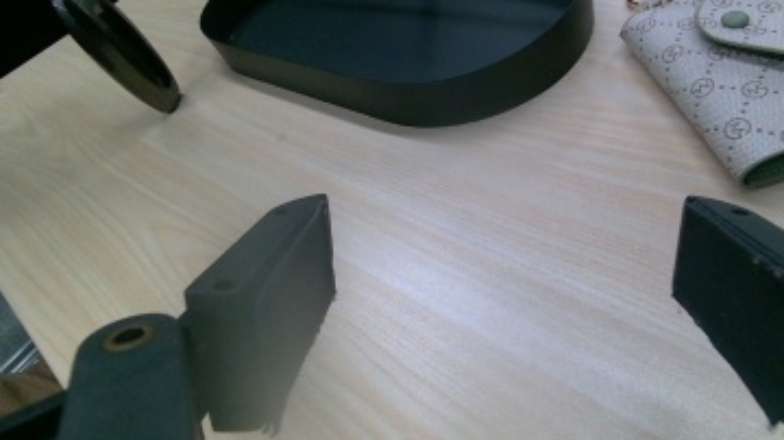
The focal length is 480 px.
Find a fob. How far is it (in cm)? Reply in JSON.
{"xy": [112, 33], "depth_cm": 28.2}
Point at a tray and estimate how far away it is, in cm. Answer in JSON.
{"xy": [417, 96], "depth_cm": 22.8}
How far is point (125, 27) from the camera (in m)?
0.29
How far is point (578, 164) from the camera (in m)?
0.20
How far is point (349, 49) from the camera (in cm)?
31.2
